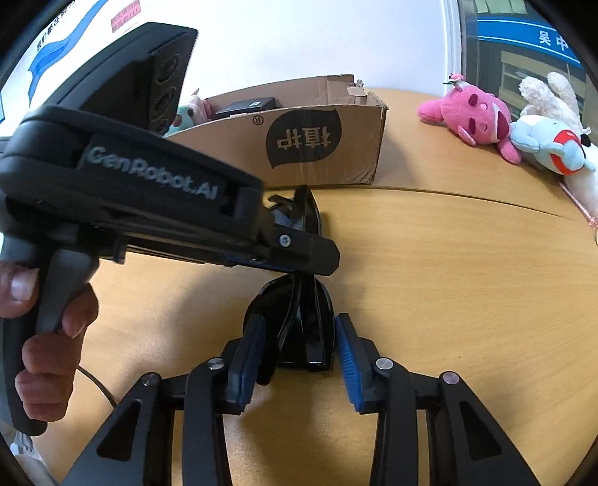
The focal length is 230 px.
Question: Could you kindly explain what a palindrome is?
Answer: A palindrome is a word or phrase that reads the same forwards and backwards, such as "level".

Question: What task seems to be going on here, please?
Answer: Someone seems to be using a hand-held gripper to pick up or put down a black item on the table.

Question: Which has more distance from the camera: the sunglasses at pixel [299, 318] or the black box at pixel [247, 107]? Reply in plain English.
Answer: I'd go with the black box.

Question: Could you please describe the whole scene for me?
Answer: A hand holds a black gripper device marked GenRobot.AI over a light wooden table, with what looks like a pair of folded black sunglasses between the jaws. Behind it is an open cardboard box with a few things inside. Plush toys, including a pink one, sit on the right side of the table.

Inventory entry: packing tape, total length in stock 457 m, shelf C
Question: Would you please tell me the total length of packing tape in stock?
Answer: 457 m

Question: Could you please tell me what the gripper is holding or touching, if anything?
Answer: Folded black sunglasses, it appears

